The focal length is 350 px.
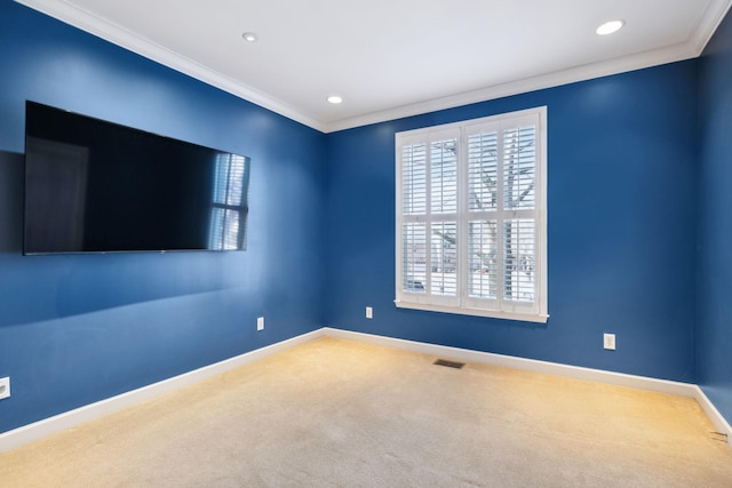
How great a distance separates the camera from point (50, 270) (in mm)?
2115

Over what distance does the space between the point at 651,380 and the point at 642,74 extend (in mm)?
2412

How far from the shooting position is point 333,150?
4387 mm

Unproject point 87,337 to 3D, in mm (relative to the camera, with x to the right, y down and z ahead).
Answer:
(-1831, 617, 2271)

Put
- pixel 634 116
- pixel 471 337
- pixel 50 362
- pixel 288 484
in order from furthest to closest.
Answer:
pixel 471 337, pixel 634 116, pixel 50 362, pixel 288 484

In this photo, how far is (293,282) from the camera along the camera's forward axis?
12.9 ft

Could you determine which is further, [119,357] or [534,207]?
[534,207]

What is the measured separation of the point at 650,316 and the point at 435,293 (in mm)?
1774

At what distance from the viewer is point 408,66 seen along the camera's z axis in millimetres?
2936

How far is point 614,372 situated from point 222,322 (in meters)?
3.39

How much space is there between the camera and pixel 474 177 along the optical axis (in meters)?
3.41

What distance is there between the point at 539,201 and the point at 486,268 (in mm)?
763

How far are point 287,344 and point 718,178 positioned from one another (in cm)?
384

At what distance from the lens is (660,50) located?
8.67 ft

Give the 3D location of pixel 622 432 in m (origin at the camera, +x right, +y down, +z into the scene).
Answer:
(1.58, 1.16, 2.13)

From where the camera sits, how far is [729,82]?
81.1 inches

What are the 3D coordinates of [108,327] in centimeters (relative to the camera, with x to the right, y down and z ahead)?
(-177, 57, 237)

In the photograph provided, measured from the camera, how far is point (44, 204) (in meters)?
1.98

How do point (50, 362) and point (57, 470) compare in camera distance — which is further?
point (50, 362)

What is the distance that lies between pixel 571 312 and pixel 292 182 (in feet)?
10.1

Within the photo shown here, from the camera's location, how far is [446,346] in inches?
141

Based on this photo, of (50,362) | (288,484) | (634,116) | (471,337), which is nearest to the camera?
(288,484)

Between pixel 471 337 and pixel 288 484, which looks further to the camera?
pixel 471 337
